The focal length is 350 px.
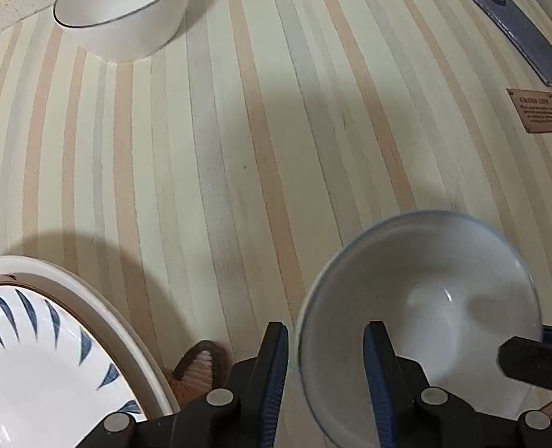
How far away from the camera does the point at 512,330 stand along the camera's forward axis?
0.130 meters

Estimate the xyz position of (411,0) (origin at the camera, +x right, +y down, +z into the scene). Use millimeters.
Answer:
(127, -230, 276)

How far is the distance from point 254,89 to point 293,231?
0.356ft

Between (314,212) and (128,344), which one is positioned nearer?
(128,344)

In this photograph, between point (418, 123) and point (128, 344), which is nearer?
point (128, 344)

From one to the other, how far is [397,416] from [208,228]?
0.164 metres

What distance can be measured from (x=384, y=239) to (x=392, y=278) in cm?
2.3

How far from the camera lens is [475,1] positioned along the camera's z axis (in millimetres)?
289

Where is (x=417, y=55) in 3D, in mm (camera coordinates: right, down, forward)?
(117, -148, 255)

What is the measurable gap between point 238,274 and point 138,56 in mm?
189

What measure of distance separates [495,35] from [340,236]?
0.962 ft

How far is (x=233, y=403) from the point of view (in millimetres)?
76

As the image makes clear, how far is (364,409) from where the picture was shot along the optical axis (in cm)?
12.7

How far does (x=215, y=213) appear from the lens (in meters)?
0.213

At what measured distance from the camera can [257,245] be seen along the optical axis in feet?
0.686

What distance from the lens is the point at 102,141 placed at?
0.223m

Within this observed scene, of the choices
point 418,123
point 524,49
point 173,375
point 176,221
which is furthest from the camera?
point 524,49

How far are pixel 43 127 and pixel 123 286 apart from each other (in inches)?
5.93

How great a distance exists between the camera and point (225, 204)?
215 millimetres

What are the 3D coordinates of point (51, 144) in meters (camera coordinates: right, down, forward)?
(-0.175, -0.062, 0.221)

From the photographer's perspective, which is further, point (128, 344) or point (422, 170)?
point (422, 170)

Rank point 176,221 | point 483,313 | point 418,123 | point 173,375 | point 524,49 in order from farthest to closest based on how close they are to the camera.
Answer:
point 524,49, point 418,123, point 176,221, point 173,375, point 483,313

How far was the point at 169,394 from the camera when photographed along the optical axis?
15.2 centimetres
